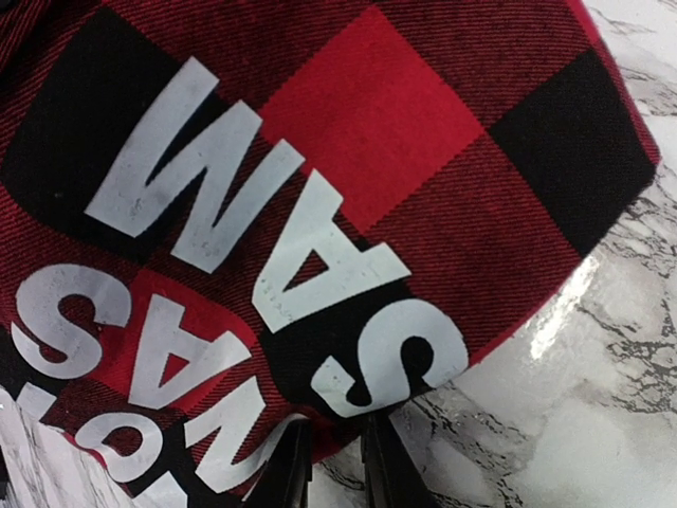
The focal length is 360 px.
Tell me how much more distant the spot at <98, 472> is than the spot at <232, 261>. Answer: The additional distance from the camera to the spot at <98, 472>, beyond the spot at <232, 261>, is 0.059 metres.
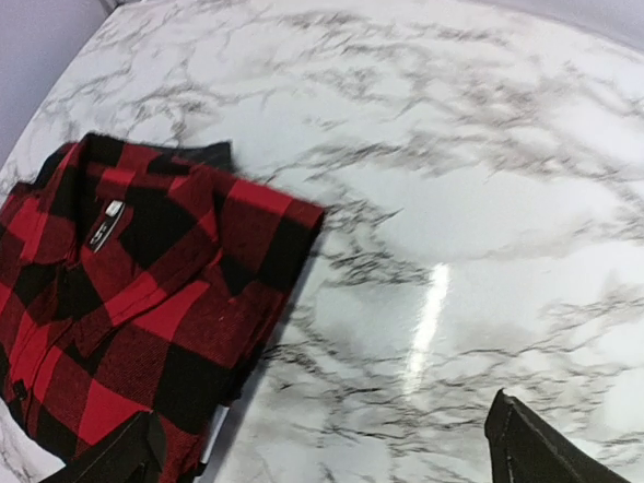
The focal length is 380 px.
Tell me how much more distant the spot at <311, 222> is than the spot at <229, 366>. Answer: The additional distance from the camera to the spot at <311, 222>, beyond the spot at <229, 366>, is 0.049 metres.
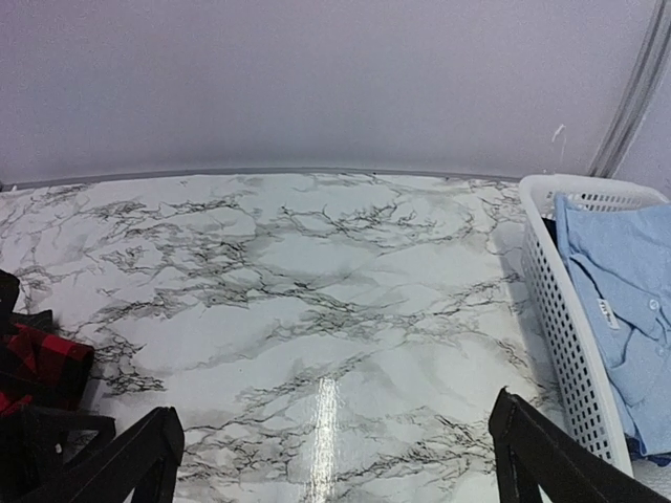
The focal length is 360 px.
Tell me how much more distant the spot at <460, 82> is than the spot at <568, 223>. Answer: The additional distance from the camera to the spot at <460, 82>, beyond the spot at <568, 223>, is 0.093 metres.
